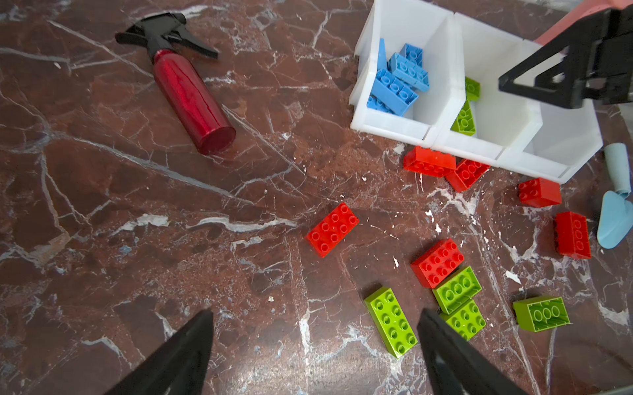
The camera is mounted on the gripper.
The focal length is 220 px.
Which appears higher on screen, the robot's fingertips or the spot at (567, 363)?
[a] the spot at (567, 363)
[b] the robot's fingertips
b

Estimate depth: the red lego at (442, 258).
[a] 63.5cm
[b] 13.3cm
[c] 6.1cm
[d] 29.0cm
d

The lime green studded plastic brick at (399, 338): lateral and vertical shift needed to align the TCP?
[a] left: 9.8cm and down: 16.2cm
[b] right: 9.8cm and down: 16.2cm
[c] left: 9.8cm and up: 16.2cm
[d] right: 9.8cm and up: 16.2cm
b

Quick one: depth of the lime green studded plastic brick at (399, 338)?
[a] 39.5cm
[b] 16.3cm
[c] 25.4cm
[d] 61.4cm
c

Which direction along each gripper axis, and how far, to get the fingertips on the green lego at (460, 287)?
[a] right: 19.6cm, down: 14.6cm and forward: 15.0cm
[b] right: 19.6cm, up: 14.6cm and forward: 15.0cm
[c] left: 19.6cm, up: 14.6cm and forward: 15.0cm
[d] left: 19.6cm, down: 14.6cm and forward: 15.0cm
a

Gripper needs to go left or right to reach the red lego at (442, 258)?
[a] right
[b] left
a

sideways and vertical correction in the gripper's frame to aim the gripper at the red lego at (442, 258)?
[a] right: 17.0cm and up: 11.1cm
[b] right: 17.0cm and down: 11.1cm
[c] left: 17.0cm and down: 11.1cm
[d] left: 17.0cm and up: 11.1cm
b

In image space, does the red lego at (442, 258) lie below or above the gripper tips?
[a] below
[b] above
b

